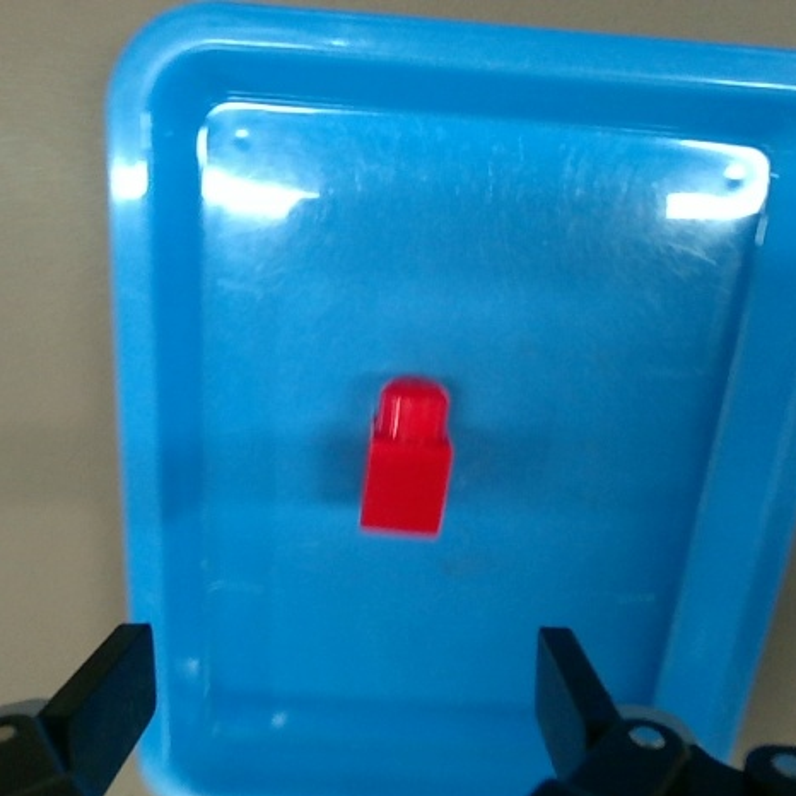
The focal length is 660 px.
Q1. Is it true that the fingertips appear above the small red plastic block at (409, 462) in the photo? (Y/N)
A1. N

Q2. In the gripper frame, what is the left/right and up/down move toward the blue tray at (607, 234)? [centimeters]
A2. 9.5 centimeters to the right / 12.4 centimeters up

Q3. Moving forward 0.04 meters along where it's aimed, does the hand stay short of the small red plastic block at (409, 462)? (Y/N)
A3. Y

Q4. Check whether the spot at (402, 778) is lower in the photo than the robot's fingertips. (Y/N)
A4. Y

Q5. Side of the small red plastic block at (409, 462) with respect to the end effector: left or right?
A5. Right

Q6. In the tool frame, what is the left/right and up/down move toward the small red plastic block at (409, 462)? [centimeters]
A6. 1.9 centimeters to the right / 3.8 centimeters up

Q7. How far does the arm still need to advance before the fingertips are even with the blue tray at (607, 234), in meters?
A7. 0.100 meters

